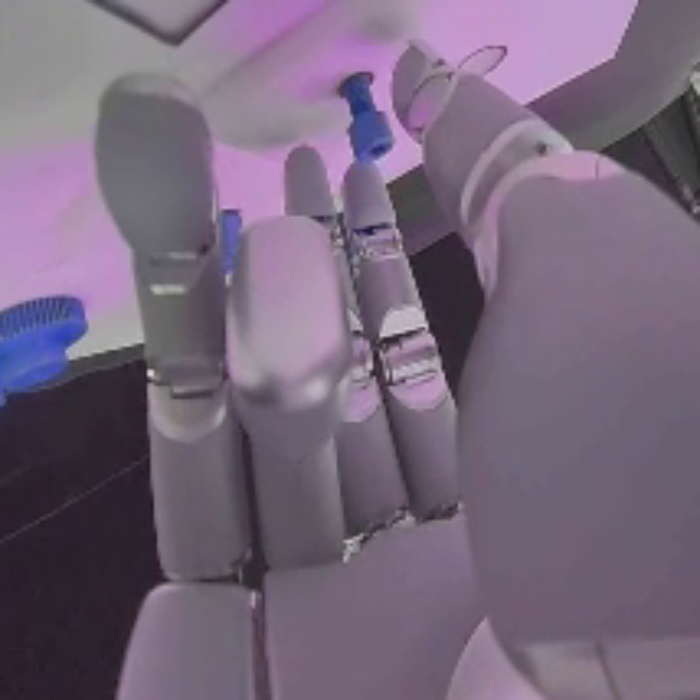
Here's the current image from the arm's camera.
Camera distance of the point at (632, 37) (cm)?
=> About 18.8 cm.
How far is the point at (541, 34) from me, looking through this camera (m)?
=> Close to 0.148 m.
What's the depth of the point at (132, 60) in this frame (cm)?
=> Roughly 8.9 cm from the viewpoint.
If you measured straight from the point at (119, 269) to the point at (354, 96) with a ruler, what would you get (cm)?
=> About 13.4 cm apart.
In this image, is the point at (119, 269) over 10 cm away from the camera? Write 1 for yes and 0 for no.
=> 1
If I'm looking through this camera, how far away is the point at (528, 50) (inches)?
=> Roughly 6.2 in.
